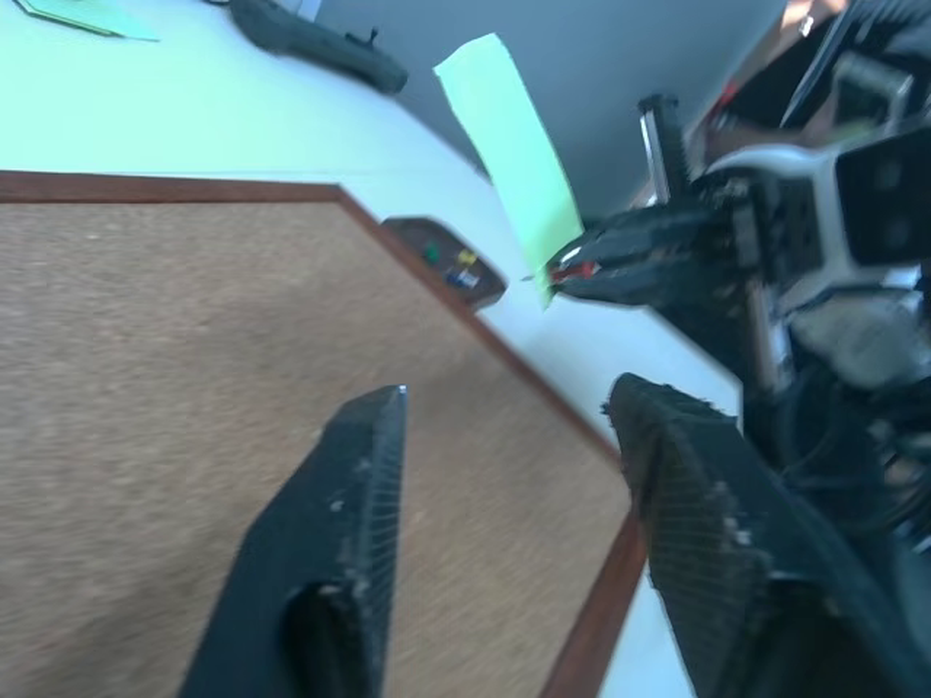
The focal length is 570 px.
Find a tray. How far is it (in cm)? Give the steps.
Position in the image: (444, 262)
Endpoints: (404, 217), (496, 300)
Size in the image = sqrt((496 - 404)^2 + (300 - 217)^2) = 124 px
Real size: about 9.3 cm
Distance = focal length * real size / size in the image = 570 * 9.3 / 124 = 42.8 cm
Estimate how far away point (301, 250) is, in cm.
30.8
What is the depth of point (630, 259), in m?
0.192
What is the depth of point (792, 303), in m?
0.221
